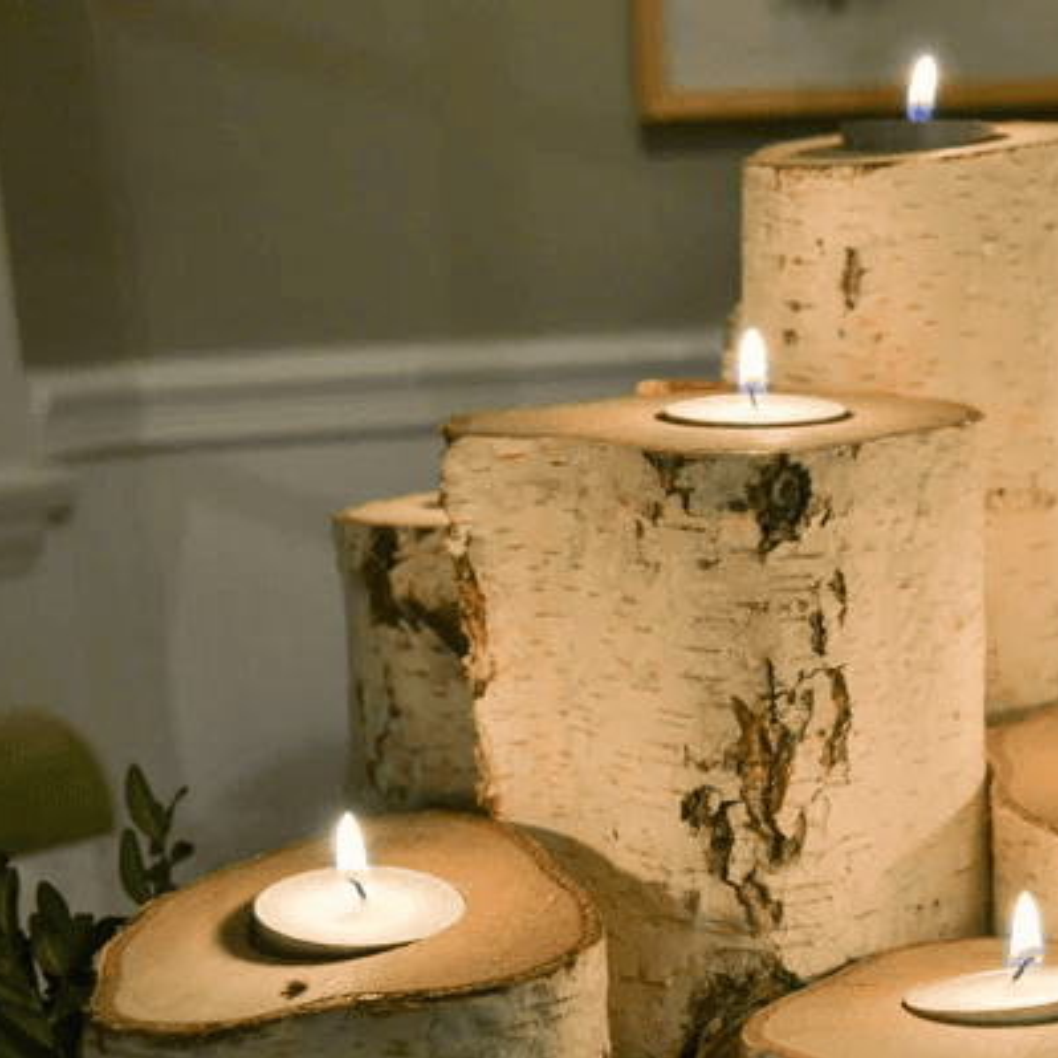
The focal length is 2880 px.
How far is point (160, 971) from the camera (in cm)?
51.4
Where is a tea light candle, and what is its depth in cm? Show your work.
Pixel: (353, 905)
Edge pixels: (253, 913), (462, 897)
Apparent size = √((462 − 253)² + (913 − 897)²) = 210 px
Physical size ≈ 3.8 cm
Distance from the camera = focal length × physical size / apparent size = 2880 × 3.8 / 210 = 52.1 cm
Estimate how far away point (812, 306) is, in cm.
61.1
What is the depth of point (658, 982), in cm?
56.6
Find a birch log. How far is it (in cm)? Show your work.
Pixel: (730, 690)
Edge pixels: (666, 399), (778, 987)
Apparent size = √((778 − 666)² + (987 − 399)²) = 599 px
Physical size ≈ 11.6 cm
Distance from the camera = focal length × physical size / apparent size = 2880 × 11.6 / 599 = 55.8 cm
